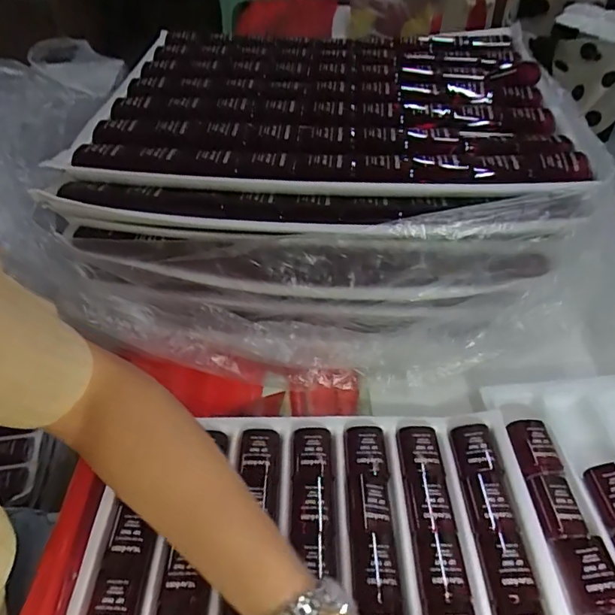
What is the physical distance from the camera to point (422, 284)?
37.4cm

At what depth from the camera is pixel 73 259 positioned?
397 mm

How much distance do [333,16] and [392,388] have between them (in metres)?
1.221

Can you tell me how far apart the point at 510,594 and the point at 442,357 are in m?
0.165

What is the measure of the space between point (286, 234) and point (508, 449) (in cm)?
23.3

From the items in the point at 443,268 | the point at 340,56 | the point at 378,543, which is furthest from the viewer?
the point at 340,56

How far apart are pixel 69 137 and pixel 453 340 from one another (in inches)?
17.13

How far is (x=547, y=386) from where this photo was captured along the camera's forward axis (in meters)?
0.421

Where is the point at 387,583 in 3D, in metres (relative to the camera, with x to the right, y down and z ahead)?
(0.050, 0.174, 0.312)

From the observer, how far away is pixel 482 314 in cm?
37.1

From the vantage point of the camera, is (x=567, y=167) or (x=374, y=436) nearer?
(x=567, y=167)

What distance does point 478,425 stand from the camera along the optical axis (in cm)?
38.9

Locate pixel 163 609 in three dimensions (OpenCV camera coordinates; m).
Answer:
(-0.089, 0.187, 0.307)

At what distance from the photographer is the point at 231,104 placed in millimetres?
417

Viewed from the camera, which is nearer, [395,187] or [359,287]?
[395,187]

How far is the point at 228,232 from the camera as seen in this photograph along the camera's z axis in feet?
1.186

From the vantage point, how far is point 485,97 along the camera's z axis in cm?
43.1

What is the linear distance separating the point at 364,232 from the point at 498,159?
0.107 meters

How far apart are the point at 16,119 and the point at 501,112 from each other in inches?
18.88

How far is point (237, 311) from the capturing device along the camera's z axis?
1.344 feet

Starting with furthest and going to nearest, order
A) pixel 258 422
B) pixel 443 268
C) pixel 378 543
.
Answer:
pixel 258 422 → pixel 443 268 → pixel 378 543

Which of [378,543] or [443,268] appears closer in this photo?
[378,543]

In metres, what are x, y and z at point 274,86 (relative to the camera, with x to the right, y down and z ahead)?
(-0.030, -0.198, 0.443)
